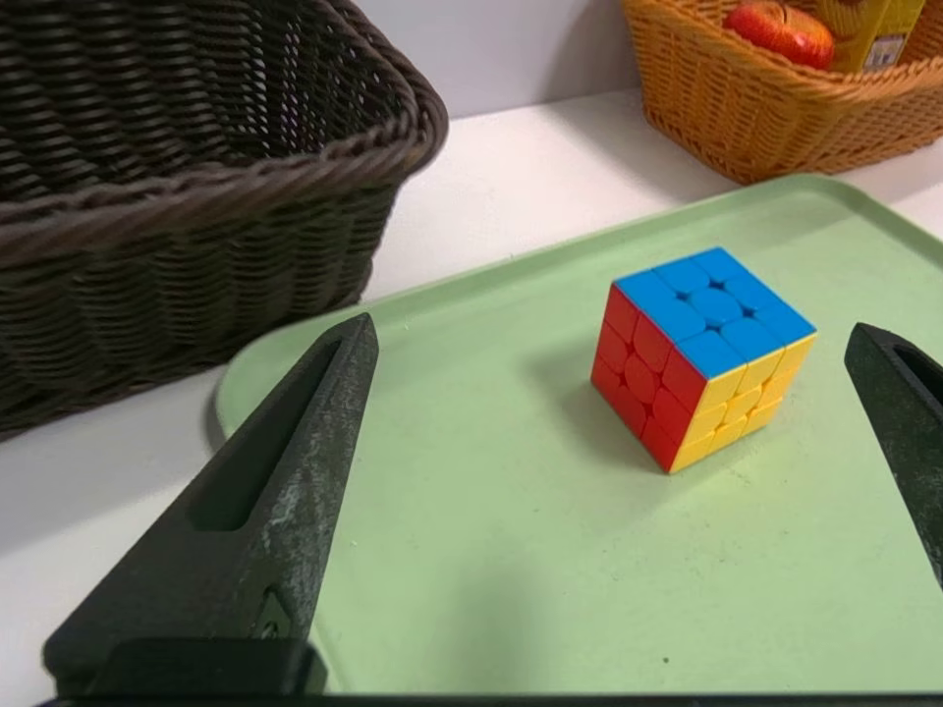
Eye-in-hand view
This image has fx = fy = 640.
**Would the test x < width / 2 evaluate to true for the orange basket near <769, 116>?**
No.

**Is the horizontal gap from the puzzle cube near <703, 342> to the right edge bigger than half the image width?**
No.

